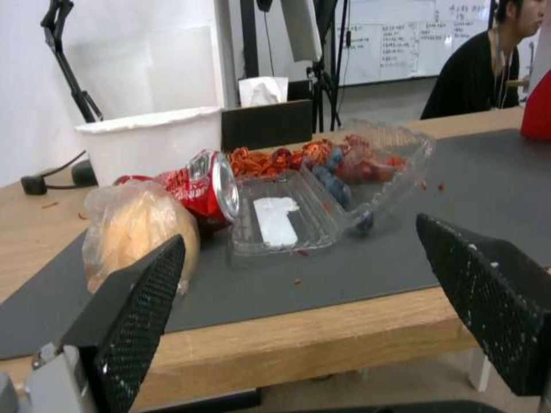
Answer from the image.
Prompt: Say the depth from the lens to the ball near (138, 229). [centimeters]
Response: 21.4 cm

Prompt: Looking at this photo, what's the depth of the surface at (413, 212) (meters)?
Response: 0.302 m

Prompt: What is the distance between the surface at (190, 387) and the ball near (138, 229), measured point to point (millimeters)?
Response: 99 mm

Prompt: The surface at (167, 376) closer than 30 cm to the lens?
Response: yes

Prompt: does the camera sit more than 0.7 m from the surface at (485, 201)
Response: no

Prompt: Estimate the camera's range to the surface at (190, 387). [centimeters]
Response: 17.1 cm

